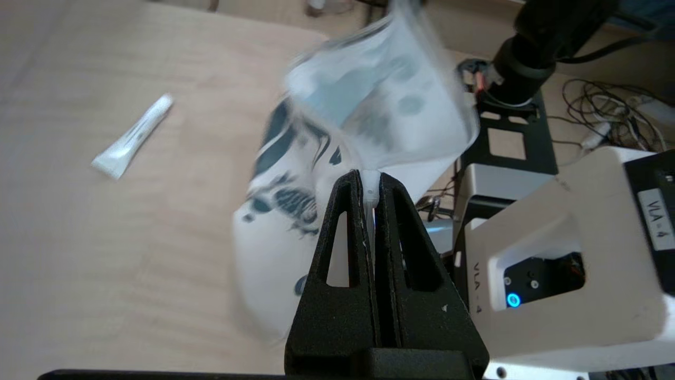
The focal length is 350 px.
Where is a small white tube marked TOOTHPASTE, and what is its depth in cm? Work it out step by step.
Location: (111, 161)
Endpoints: (103, 171), (172, 102)
Apparent size = sqrt((172 - 103)^2 + (171 - 102)^2) = 98 px
Physical size ≈ 7.5 cm
Depth = focal length * physical size / apparent size = 350 * 7.5 / 98 = 26.8 cm
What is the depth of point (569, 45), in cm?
43.9
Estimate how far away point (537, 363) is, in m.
0.35
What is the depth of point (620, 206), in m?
0.24
